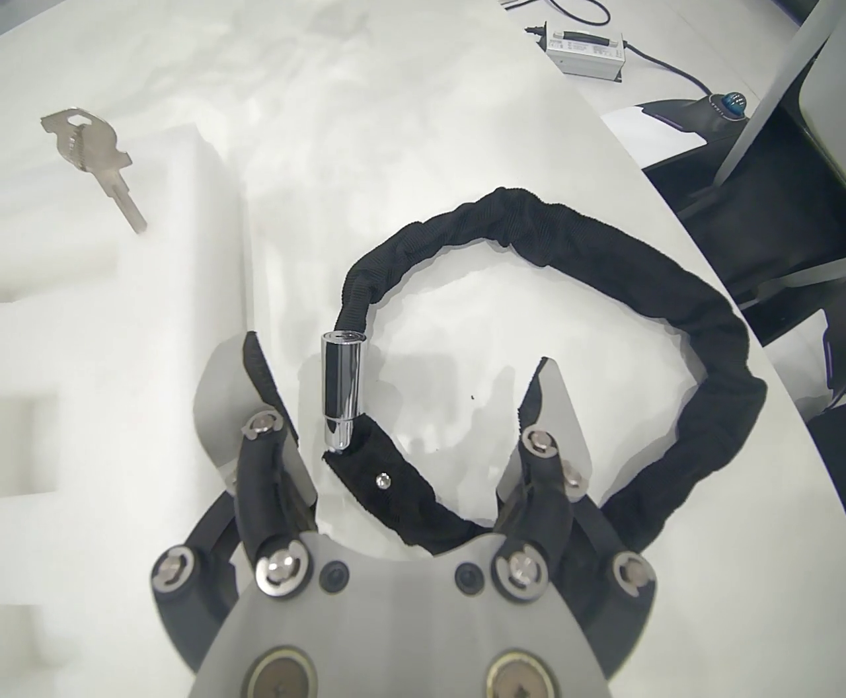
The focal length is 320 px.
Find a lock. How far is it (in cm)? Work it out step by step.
Position in the image: (343, 390)
Edges: (322, 391), (359, 391)
Span in pixels = 359 - 322 = 37 px
Actual span ≈ 1.5 cm
Distance = focal length × actual span / span in pixels = 320 × 1.5 / 37 = 13.0 cm
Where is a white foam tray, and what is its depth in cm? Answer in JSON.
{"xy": [133, 318], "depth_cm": 13.7}
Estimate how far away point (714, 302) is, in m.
0.155
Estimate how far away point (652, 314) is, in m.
0.171
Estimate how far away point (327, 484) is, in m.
0.154
